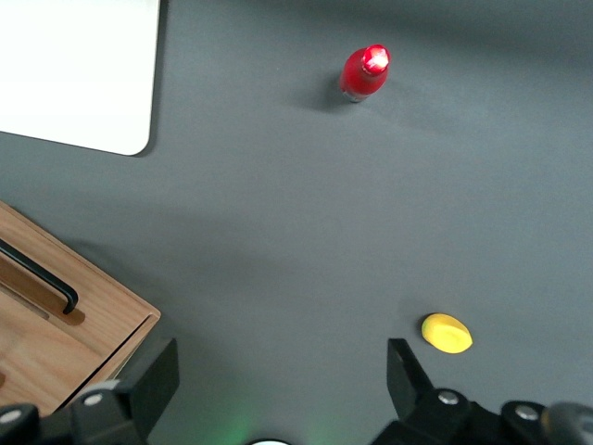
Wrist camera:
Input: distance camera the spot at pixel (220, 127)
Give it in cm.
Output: around 55.7 cm
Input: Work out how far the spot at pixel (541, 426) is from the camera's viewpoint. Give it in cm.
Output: around 8.4 cm
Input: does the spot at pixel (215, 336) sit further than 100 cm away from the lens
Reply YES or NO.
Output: NO
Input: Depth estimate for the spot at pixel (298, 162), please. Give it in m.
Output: around 0.567 m
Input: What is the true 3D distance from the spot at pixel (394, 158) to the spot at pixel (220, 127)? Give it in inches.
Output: around 10.9 in
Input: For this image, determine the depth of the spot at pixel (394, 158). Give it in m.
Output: around 0.560 m
